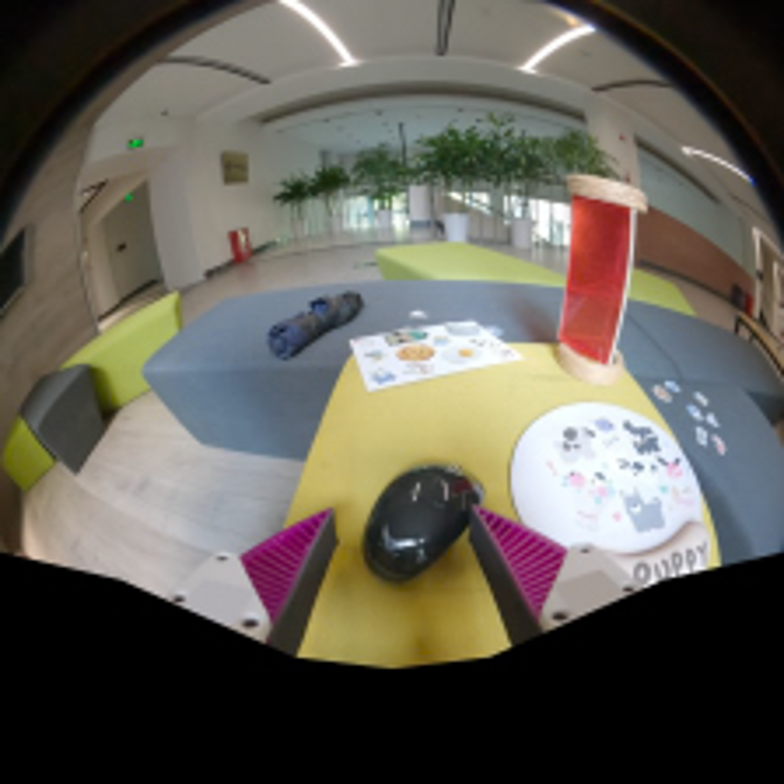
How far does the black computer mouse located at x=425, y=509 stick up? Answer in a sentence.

It stands 42 millimetres high.

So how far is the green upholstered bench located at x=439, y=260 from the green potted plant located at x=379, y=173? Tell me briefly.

Estimated: 5282 millimetres.

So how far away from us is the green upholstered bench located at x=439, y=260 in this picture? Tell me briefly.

1063 millimetres.

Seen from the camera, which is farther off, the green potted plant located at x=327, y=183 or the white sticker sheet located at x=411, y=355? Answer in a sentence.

The green potted plant is farther.

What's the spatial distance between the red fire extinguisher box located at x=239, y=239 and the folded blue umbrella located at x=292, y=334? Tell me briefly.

Roughly 5032 millimetres in a straight line.

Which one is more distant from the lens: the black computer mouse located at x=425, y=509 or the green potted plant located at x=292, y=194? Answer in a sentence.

My answer is the green potted plant.

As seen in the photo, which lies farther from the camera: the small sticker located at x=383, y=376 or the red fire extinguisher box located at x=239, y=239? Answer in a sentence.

The red fire extinguisher box is further.

